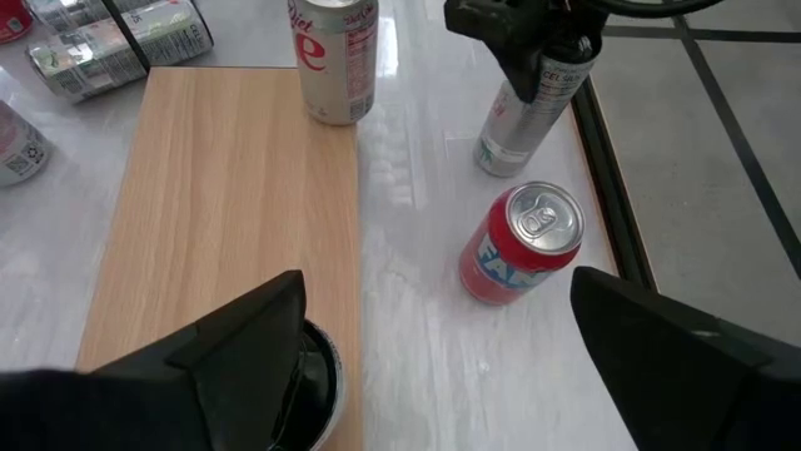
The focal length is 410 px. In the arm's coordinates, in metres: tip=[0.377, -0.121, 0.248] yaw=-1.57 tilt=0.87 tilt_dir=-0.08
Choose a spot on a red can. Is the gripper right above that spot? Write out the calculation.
Red can: pixel (523, 244)
Where the gripper would land: (386, 397)
Error right in the image ≈ 0.080 m
Error up in the image ≈ 0.078 m
Image right, in the arm's axes = (cos(yaw), sin(yaw)) = (cos(-1.57), sin(-1.57)) = (0.001, -1.000)
Image up, in the arm's axes = (-sin(yaw), cos(yaw)) = (1.000, 0.001)
Move = error right × image right + error up × image up = 0.080 × (0.001, -1.000) + 0.078 × (1.000, 0.001) = (0.078, -0.080) m
Goal = tip + move = (0.377, -0.121) + (0.078, -0.080) = (0.455, -0.201) m
Distance to move = √(0.078² + (-0.080)²) = 0.112 m
Lined up (within 0.02 m)? 0.112 ≥ 0.02, so no
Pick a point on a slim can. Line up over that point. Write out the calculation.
Slim can: pixel (334, 24)
Where the gripper would land: (386, 397)
Error right in the image ≈ -0.049 m
Error up in the image ≈ 0.215 m
Image right, in the arm's axes = (cos(yaw), sin(yaw)) = (cos(-1.57), sin(-1.57)) = (0.001, -1.000)
Image up, in the arm's axes = (-sin(yaw), cos(yaw)) = (1.000, 0.001)
Move = error right × image right + error up × image up = -0.049 × (0.001, -1.000) + 0.215 × (1.000, 0.001) = (0.215, 0.049) m
Goal = tip + move = (0.377, -0.121) + (0.215, 0.049) = (0.592, -0.072) m
Distance to move = √(0.215² + 0.049²) = 0.221 m
Lined up before moving (within 0.02 m)? 0.221 ≥ 0.02, so no
